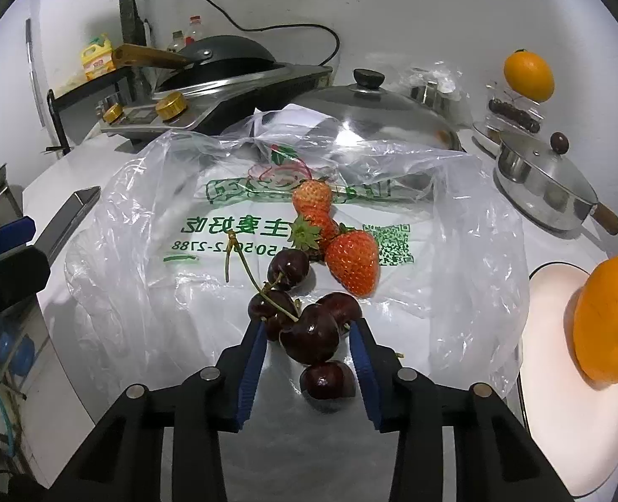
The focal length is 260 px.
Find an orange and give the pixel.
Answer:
(609, 323)

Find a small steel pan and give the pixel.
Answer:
(551, 188)

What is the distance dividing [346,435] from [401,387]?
6.0 centimetres

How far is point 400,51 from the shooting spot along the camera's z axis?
414 mm

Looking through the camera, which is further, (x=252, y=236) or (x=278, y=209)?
(x=278, y=209)

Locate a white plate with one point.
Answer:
(580, 423)

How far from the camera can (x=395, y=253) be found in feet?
0.622

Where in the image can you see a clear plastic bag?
[142, 243]

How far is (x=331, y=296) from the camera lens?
0.143 metres

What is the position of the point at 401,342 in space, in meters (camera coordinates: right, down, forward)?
(0.054, 0.054, 0.139)

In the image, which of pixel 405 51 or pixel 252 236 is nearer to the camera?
pixel 252 236

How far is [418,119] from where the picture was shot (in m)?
0.257

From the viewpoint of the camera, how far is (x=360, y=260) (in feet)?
0.500

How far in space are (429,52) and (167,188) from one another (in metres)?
0.561

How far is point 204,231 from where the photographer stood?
0.211 meters

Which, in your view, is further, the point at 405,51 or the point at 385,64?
the point at 385,64

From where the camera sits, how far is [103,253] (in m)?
0.120

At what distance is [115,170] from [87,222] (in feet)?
0.477

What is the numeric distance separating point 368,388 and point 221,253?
5.91 inches

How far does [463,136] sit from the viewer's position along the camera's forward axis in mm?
396

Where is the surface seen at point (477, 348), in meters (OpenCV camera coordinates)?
(0.079, 0.045, 0.096)
